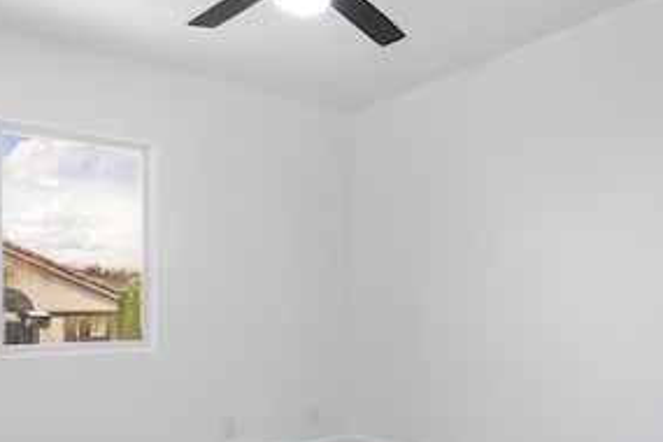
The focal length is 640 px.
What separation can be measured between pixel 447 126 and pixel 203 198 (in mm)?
1653

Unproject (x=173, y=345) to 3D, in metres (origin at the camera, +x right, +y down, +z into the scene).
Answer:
(-0.95, 0.80, 4.11)

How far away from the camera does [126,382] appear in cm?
394

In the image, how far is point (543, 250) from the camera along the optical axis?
345cm

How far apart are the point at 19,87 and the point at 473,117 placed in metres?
2.54

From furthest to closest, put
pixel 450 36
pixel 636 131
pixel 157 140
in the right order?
pixel 157 140, pixel 450 36, pixel 636 131

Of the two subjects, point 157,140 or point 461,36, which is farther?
point 157,140

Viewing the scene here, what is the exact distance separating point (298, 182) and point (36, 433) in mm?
2277

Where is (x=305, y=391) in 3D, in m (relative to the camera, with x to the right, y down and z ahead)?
(-0.16, 1.25, 4.57)

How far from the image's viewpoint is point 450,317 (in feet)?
13.2

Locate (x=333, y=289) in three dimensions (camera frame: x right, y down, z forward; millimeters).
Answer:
(47, 536, 4818)

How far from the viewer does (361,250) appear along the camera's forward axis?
485cm

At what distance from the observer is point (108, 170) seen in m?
4.19

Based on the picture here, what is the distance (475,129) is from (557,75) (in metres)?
0.65

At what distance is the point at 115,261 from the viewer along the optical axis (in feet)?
13.6

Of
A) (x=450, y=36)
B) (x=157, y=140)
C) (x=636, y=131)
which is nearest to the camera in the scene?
(x=636, y=131)

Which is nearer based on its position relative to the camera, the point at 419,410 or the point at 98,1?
the point at 98,1

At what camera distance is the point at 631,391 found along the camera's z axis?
2879 millimetres

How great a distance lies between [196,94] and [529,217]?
2271mm

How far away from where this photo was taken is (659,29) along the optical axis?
117 inches

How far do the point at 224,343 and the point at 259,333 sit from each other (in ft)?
0.85

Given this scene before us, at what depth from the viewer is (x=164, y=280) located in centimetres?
414
